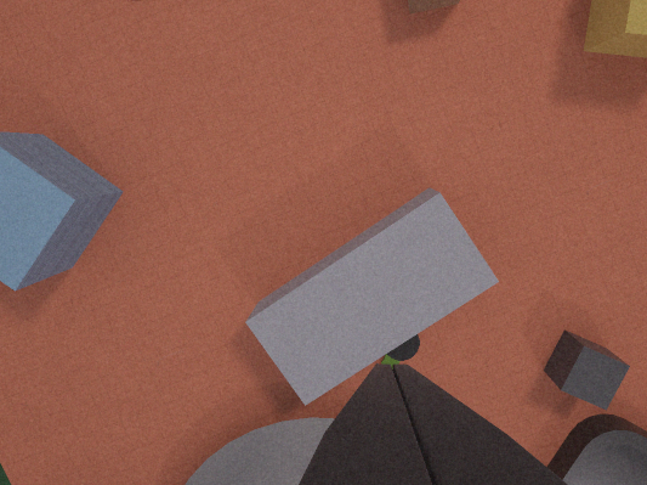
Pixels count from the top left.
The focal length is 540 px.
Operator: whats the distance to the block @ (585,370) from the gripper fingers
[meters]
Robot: ~0.158 meters
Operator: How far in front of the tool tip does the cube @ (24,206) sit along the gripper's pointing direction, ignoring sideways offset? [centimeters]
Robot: ~8.6 centimeters
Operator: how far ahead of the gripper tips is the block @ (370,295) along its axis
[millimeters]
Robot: ~99 millimeters
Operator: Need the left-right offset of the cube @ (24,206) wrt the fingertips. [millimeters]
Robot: Left by 155 millimeters
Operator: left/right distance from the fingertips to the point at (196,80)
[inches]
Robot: Left by 3.5 inches
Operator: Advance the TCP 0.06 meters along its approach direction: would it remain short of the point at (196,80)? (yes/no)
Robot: Yes
